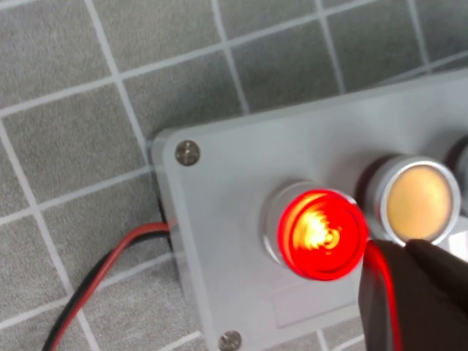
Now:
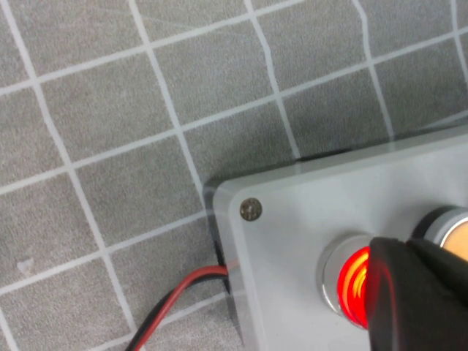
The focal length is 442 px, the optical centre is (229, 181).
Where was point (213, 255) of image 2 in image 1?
[158, 214]
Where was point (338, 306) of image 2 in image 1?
[279, 255]
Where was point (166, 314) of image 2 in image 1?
[105, 276]
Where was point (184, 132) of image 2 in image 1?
[124, 80]
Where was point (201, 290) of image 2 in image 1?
[145, 251]
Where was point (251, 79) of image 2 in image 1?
[197, 25]
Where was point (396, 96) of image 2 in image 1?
[348, 51]
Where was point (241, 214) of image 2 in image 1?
[177, 159]
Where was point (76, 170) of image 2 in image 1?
[2, 118]
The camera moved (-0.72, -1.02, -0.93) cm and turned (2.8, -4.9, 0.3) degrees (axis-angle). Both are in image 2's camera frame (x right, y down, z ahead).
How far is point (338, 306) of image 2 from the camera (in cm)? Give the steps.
Same point in image 1: (279, 255)
Lens distortion: small
Corrected for the turn = (279, 255) rotated by (-2.8, 4.9, -0.3) degrees = (319, 278)
Parallax in y = 278 - 306 = -28 px
Pixels from centre = 278 - 181 = 97 px
Depth = (focal length * move down - pixels from centre * move ahead) / parallax = (442 * (-1.02) - 97 * (-0.93)) / (-28) = (-450.84 - (-90.21)) / (-28) = -360.63 / (-28) = 12.9 cm
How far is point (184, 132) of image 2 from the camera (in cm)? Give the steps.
Same point in image 1: (124, 80)
Lens distortion: small
Corrected for the turn = (124, 80) rotated by (-2.8, 4.9, -0.3) degrees = (164, 104)
Parallax in y = 104 - 132 = -28 px
Pixels from centre = 104 - 181 = -77 px
Depth = (focal length * move down - pixels from centre * move ahead) / parallax = (442 * (-1.02) - (-77) * (-0.93)) / (-28) = (-450.84 - 71.61) / (-28) = -522.45 / (-28) = 18.7 cm
